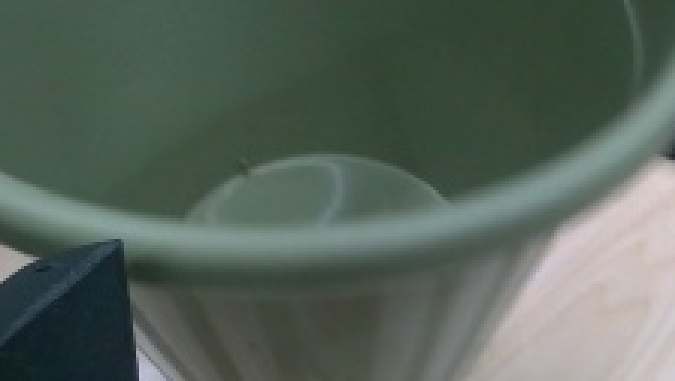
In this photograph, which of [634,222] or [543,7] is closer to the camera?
[543,7]

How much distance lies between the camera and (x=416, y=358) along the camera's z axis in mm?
191

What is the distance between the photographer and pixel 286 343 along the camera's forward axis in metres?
0.164

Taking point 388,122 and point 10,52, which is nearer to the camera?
point 10,52

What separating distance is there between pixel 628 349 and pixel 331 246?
9.34 inches

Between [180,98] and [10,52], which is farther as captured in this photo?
[180,98]

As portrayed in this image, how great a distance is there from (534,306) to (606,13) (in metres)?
0.158

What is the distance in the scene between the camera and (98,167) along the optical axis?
0.281 m

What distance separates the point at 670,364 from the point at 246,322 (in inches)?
9.21

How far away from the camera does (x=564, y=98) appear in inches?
9.22

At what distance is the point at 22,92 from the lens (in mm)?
235

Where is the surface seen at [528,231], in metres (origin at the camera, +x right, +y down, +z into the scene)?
(0.037, 0.008, 0.125)

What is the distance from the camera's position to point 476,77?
0.942 feet

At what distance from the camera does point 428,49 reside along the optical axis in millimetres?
300

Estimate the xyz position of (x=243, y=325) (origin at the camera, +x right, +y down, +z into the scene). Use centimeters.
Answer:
(-2.2, 3.2, 15.6)

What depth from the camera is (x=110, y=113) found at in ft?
0.930

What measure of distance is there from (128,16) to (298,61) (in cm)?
8.2

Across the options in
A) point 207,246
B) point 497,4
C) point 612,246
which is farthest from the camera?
point 612,246

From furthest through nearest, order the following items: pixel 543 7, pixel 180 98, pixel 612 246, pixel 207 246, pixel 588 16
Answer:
pixel 612 246, pixel 180 98, pixel 543 7, pixel 588 16, pixel 207 246

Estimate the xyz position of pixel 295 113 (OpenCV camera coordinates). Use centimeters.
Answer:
(-2.1, -3.9, 34.5)

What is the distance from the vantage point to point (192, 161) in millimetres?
333

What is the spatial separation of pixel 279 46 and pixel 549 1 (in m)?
0.132

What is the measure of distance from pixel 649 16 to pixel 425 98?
0.139m
